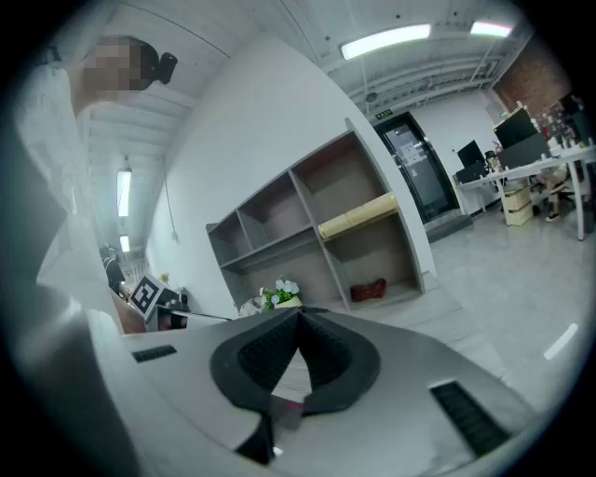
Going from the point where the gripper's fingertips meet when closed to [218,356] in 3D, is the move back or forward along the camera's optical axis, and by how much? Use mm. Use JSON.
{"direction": "back", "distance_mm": 65}

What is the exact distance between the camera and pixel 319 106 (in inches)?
19.98

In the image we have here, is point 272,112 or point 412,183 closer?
point 272,112

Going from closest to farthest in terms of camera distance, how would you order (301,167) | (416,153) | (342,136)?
1. (342,136)
2. (301,167)
3. (416,153)

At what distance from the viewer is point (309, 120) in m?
0.54

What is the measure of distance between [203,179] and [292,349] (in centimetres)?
125.1

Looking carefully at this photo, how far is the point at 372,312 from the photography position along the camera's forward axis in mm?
392

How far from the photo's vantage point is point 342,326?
74mm

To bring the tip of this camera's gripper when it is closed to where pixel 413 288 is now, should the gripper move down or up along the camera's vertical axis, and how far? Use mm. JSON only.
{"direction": "down", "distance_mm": 128}

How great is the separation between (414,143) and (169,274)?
5230 mm

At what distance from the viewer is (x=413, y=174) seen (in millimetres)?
2334

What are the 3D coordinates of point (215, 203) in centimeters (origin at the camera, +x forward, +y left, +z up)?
(89.6, 58.5, 22.9)

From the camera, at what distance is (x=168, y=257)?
1.63m

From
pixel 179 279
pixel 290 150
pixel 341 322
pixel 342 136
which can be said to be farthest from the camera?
pixel 179 279

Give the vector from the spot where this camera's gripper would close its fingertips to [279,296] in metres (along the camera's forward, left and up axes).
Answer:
(0.458, 0.072, -0.205)

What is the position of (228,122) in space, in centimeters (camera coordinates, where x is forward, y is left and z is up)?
(76.3, 48.8, 79.4)

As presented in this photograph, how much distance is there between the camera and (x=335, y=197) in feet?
1.78

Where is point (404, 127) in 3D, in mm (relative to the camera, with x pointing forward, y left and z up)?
(2173, -2337, 2393)

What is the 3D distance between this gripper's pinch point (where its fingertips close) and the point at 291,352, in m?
0.04

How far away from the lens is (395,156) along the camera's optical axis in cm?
242.7

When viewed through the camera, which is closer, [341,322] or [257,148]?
[341,322]

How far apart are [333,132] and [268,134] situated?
0.35 metres

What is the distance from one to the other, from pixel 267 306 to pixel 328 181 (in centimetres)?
59.7

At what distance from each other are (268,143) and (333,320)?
0.80 m

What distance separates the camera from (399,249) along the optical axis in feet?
1.53

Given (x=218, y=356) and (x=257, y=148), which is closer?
(x=218, y=356)

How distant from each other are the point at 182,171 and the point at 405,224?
1782mm
